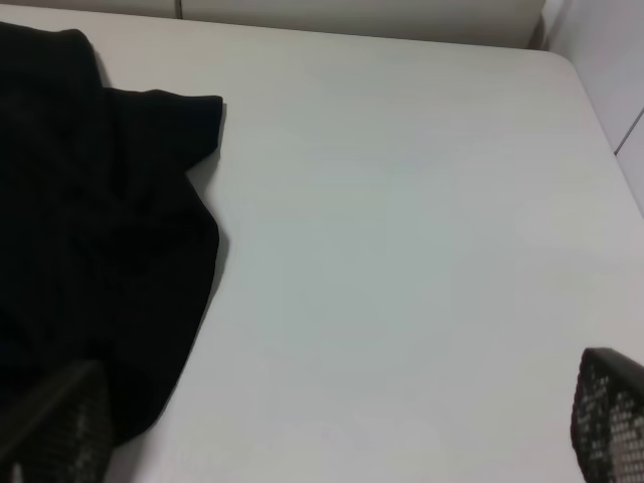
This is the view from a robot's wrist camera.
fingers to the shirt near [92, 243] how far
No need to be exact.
14 in
